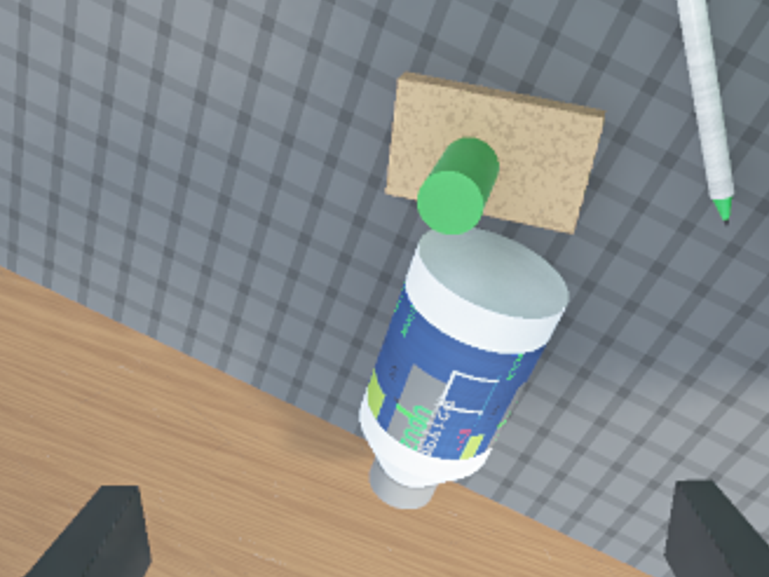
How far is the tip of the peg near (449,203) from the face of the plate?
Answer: 0.036 meters.
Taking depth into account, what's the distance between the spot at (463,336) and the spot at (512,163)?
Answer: 0.065 meters.
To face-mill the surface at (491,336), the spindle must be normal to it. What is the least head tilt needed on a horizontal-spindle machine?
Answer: 76 degrees.
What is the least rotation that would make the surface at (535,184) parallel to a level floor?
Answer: 0 degrees.
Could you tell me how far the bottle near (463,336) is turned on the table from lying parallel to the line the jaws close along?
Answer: 72 degrees.
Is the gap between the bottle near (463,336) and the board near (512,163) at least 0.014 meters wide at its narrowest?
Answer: No.
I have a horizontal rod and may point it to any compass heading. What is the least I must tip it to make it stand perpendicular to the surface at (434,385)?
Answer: 82 degrees.
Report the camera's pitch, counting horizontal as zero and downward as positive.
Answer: 58 degrees.
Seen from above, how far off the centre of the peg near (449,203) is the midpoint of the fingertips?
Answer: 0.020 meters.
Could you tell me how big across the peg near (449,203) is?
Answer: 0.021 meters.
